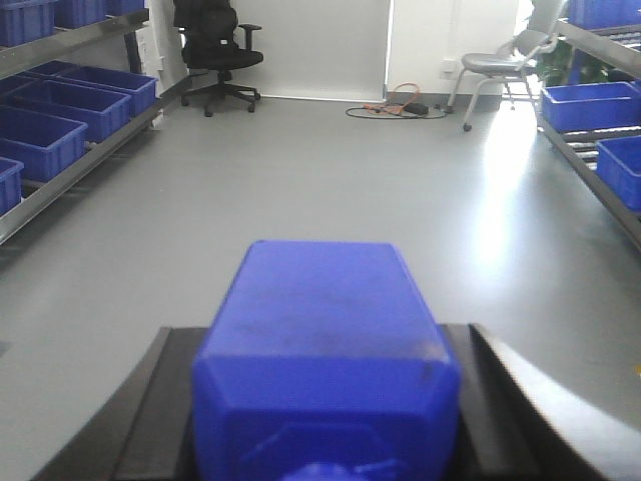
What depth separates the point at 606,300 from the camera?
5.854 ft

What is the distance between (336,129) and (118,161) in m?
1.471

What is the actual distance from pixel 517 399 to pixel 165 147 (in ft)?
10.766

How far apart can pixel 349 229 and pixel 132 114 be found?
1.583 metres

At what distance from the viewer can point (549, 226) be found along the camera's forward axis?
2.279m

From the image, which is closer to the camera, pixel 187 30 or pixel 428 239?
pixel 428 239

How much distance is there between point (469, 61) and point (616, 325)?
230.9 cm

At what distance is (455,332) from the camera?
0.113 m

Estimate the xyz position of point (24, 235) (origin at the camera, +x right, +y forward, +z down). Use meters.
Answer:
(-1.267, 2.145, 0.051)

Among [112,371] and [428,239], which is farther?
[428,239]

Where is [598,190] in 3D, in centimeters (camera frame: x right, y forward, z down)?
(118.5, 212.6, -14.2)

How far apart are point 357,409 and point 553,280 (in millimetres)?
2037

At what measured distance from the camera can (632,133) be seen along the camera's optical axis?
2.696m

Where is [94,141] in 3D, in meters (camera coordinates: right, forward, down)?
(-1.160, 2.571, -0.425)

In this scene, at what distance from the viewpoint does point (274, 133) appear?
11.312 ft

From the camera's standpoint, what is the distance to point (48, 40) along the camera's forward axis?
7.082ft

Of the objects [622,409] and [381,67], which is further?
[381,67]

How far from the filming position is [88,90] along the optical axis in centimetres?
271.1

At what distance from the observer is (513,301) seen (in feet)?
5.835

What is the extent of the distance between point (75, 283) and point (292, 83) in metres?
2.654

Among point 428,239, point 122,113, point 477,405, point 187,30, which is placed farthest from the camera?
point 187,30

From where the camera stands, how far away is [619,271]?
6.395 feet

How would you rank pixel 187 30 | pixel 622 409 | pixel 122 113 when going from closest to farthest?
1. pixel 622 409
2. pixel 122 113
3. pixel 187 30
